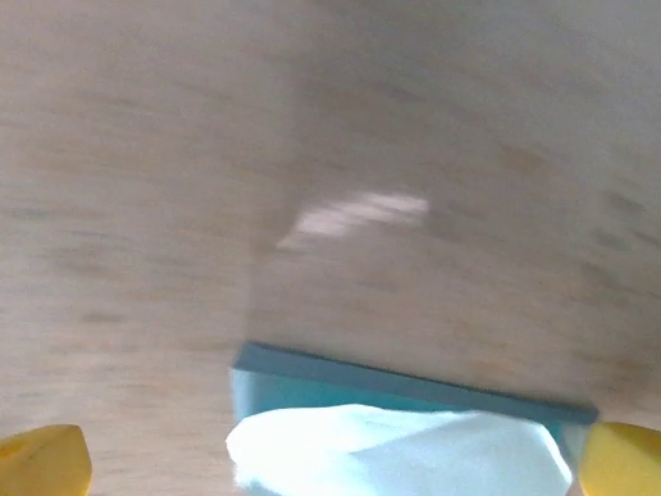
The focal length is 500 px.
- What margin of depth does the surface at x=268, y=223 have over the surface at x=373, y=21?
- roughly 21 millimetres
- What margin of depth does the surface at x=203, y=412 have over the surface at x=51, y=244?
- roughly 20 millimetres
- What margin of depth does the surface at x=340, y=428 have over the surface at x=518, y=13?
- roughly 45 millimetres
